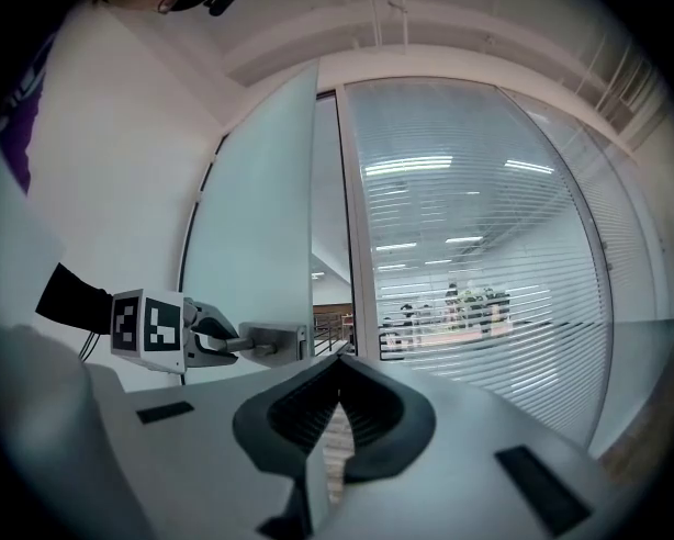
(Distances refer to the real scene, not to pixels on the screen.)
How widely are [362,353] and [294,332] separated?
23.2 cm

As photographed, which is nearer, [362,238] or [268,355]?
[268,355]

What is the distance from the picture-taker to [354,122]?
0.598m

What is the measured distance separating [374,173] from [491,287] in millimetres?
493

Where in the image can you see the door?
(258,210)

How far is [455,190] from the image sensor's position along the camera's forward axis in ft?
1.387

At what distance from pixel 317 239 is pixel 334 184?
0.713 feet

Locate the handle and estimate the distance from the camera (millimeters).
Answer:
(265, 341), 259 millimeters

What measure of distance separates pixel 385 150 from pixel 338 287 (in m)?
0.519

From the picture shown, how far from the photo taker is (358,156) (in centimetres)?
53.1

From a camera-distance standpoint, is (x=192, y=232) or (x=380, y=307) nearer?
(x=380, y=307)

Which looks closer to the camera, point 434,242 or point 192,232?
point 434,242

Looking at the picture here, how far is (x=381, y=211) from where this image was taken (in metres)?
0.473

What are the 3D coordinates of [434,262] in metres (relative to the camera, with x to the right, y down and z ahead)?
(0.257, -0.020, 0.401)

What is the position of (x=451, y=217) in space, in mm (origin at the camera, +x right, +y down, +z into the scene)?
(331, -153, 411)

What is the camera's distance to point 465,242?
386 mm

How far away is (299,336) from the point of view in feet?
0.789

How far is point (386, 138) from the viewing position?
20.93 inches

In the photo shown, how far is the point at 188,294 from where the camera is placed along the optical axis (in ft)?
2.070
